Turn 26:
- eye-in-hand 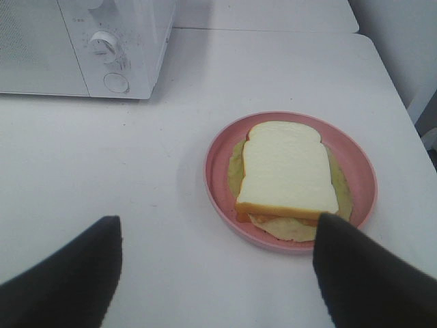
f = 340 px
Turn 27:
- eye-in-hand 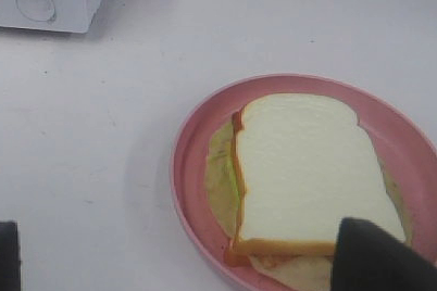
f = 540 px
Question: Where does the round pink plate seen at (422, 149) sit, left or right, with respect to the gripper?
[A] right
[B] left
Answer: A

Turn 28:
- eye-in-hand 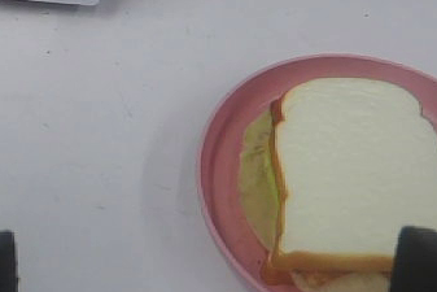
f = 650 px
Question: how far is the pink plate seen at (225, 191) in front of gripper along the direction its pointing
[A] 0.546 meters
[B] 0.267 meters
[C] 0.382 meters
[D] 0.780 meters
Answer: B

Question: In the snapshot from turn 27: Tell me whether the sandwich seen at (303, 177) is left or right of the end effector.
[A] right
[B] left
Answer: A

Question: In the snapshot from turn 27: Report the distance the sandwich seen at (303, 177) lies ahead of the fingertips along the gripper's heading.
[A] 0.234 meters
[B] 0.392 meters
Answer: A

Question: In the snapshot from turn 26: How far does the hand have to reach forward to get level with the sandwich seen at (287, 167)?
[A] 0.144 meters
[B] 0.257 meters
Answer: B

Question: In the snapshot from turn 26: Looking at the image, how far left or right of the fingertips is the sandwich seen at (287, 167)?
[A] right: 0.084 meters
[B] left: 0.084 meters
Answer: A

